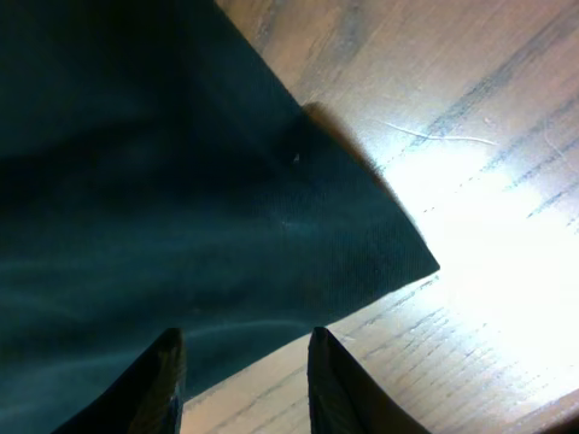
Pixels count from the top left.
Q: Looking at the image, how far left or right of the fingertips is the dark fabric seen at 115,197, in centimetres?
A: Left: 4.7 cm
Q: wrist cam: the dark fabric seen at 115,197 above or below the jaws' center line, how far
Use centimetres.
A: Up: 1.9 cm
